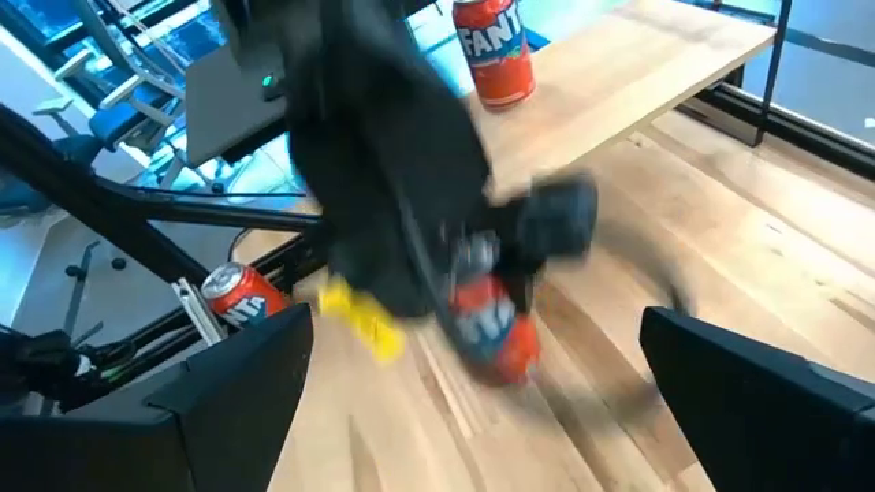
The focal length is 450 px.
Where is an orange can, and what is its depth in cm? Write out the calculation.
Pixel: (492, 53)
Edge pixels: (467, 58), (526, 40)
Size in the image = sqrt((526 - 467)^2 + (58 - 40)^2) = 62 px
Real size: about 6.2 cm
Depth = focal length * real size / size in the image = 450 * 6.2 / 62 = 45.0 cm
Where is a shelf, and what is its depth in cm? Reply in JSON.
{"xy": [644, 82], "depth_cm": 44.8}
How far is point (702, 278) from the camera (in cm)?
45.5
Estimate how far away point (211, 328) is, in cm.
57.8
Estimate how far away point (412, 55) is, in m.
0.138
